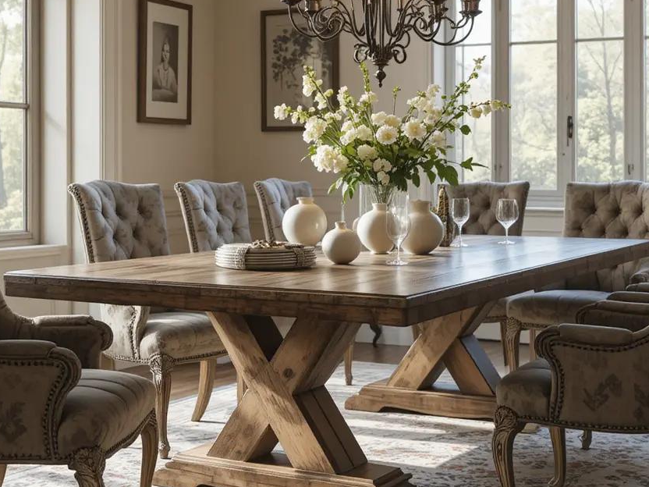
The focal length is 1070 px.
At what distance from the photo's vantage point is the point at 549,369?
294cm

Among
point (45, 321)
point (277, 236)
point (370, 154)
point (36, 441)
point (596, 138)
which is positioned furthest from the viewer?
point (596, 138)

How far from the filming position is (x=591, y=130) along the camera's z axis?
6228mm

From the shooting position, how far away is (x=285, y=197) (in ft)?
17.1

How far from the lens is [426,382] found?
15.2ft

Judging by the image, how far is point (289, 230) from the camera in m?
3.82

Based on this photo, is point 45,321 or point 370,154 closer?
point 45,321

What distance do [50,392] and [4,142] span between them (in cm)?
317

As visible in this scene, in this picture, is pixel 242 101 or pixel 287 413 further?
pixel 242 101

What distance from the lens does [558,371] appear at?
9.22ft

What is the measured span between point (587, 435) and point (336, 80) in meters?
3.23

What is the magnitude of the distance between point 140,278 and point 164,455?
48.0 inches

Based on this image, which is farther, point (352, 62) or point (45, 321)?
point (352, 62)

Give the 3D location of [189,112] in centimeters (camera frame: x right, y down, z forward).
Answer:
(-82, -80, 652)

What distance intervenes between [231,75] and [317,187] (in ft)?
3.08

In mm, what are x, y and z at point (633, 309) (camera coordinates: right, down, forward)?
(915, 196, 3152)

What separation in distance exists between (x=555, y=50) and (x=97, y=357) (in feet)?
13.4

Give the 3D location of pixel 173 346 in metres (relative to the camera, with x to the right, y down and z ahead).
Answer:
(-0.54, 0.37, 3.86)

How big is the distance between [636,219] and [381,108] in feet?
6.26

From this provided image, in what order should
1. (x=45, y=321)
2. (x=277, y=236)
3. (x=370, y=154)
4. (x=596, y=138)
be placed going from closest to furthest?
(x=45, y=321)
(x=370, y=154)
(x=277, y=236)
(x=596, y=138)

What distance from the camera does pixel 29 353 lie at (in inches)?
101

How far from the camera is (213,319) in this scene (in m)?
3.20

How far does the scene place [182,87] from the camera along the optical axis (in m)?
6.41
